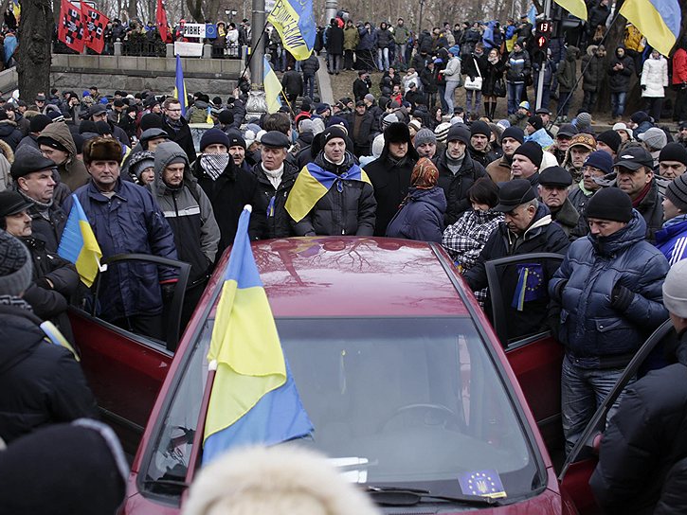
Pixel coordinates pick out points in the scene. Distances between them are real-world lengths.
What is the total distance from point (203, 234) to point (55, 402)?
373 cm

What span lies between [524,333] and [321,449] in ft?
7.86

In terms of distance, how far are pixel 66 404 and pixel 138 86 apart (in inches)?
1104

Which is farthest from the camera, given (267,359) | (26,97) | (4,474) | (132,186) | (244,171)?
(26,97)

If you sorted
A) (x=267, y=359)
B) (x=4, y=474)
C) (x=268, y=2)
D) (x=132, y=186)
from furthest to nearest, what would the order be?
1. (x=268, y=2)
2. (x=132, y=186)
3. (x=267, y=359)
4. (x=4, y=474)

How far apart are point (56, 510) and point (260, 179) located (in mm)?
6056

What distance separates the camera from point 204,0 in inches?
1936

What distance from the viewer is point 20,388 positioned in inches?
120

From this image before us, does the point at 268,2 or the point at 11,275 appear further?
the point at 268,2

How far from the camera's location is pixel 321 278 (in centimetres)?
391

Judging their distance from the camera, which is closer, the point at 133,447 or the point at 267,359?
the point at 267,359

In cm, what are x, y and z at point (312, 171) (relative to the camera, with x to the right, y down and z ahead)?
(-25, -69, 676)

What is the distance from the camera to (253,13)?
18.3 meters

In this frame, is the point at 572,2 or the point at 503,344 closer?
the point at 503,344

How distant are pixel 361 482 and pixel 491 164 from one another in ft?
18.7

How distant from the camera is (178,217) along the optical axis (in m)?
6.54

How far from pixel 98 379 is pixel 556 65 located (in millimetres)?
18026

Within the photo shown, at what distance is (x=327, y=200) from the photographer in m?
6.75

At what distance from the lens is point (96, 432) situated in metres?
1.88

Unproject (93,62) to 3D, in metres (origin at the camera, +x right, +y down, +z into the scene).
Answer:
(-9.01, -7.02, 30.23)

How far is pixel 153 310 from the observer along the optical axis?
5789 millimetres

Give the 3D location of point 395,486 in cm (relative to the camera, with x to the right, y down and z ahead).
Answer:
(19, 83, 303)

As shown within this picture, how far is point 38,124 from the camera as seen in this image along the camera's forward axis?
388 inches
